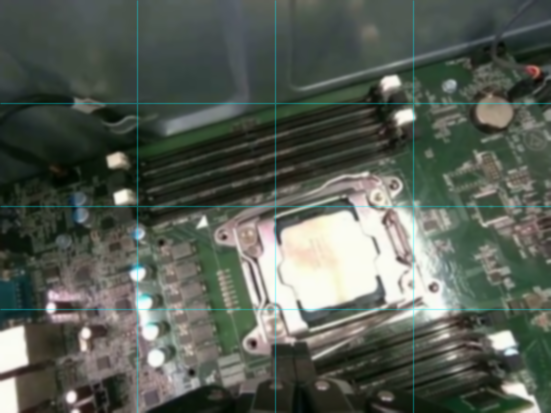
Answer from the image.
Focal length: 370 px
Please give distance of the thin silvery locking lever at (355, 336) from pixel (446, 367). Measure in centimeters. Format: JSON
{"answer_cm": 4}
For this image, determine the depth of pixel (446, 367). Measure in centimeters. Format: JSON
{"answer_cm": 17}
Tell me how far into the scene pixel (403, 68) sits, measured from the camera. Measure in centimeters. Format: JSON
{"answer_cm": 21}
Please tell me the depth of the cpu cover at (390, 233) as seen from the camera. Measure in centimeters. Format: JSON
{"answer_cm": 19}
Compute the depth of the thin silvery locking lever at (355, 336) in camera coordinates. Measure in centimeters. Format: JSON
{"answer_cm": 18}
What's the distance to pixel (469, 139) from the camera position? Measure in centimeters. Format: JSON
{"answer_cm": 20}
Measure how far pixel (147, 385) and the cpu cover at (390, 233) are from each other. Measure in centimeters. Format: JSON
{"answer_cm": 14}
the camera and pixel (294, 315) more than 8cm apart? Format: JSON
{"answer": true}
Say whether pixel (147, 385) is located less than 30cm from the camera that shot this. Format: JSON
{"answer": true}
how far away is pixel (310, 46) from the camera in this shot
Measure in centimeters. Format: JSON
{"answer_cm": 17}
